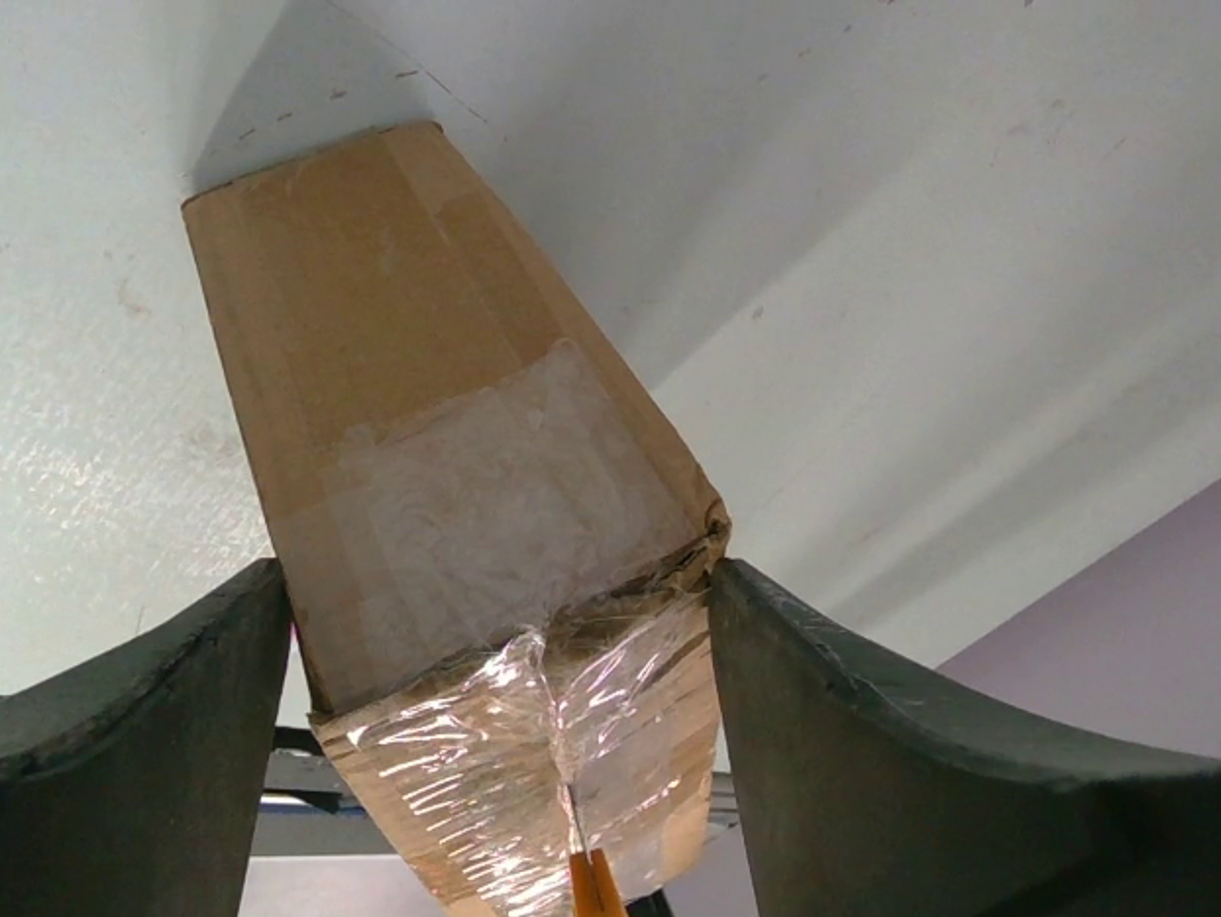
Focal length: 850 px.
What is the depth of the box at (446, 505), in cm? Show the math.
True span ~ 7.0 cm
Edge pixels: (277, 550), (683, 444)
Span in pixels = sqrt((683 - 277)**2 + (550 - 444)**2) = 420 px
Distance = focal length * true span / span in pixels = 850 * 7.0 / 420 = 14.2 cm
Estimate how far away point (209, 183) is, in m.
0.231
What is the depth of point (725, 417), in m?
0.387
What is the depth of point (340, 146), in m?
0.225
